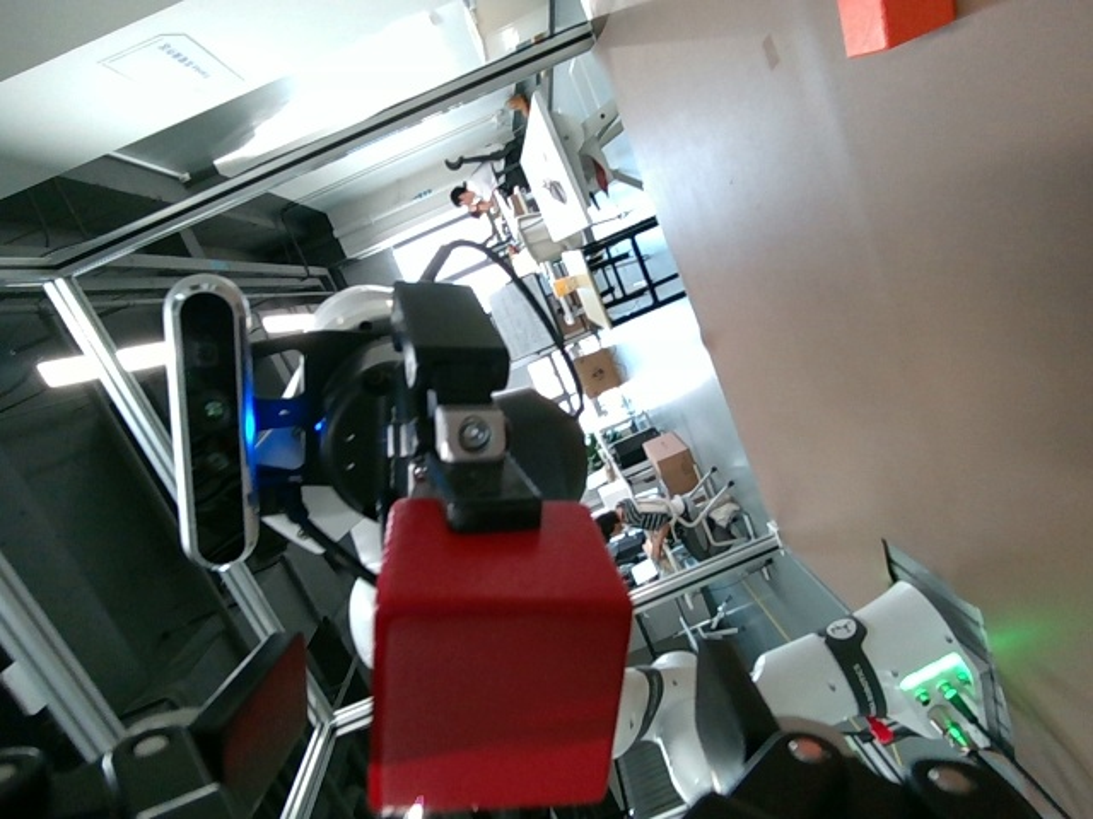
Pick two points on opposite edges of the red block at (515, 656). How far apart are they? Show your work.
Real size ≈ 5.7 cm
Opposite edges: (376, 651), (623, 661)
Size in the image = √((623 - 376)² + (661 - 651)²) = 247 px
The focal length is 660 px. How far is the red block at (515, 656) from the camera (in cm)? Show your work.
Depth = focal length × real size / size in the image = 660 × 5.7 / 247 = 15.2 cm
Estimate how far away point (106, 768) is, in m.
0.099
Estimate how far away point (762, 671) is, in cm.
82.3
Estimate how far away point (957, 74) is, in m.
0.444
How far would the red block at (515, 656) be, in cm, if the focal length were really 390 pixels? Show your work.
Depth = focal length × real size / size in the image = 390 × 5.7 / 247 = 9.0 cm
